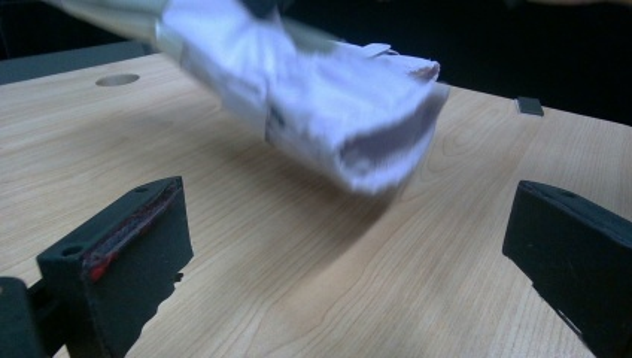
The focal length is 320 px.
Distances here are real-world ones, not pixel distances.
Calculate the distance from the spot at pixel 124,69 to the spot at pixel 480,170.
about 462 mm
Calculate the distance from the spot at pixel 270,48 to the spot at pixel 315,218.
about 97 mm
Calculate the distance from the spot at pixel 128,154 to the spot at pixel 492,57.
about 424 mm
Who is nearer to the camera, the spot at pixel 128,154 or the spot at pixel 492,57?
the spot at pixel 128,154
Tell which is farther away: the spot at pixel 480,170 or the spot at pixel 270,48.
the spot at pixel 480,170
